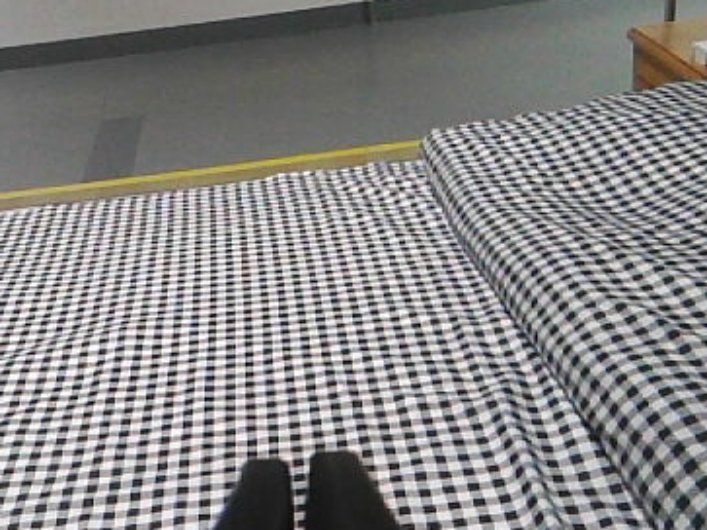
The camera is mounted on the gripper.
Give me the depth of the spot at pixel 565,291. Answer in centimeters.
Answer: 96.1 centimeters
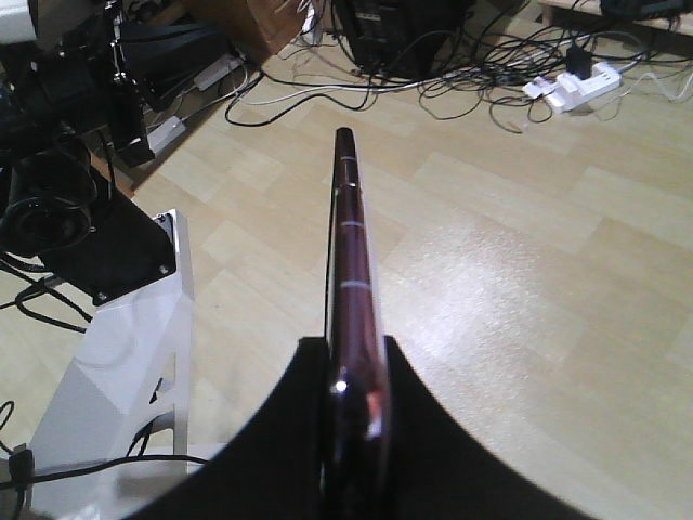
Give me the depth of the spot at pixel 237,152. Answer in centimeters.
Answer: 176.2 centimeters
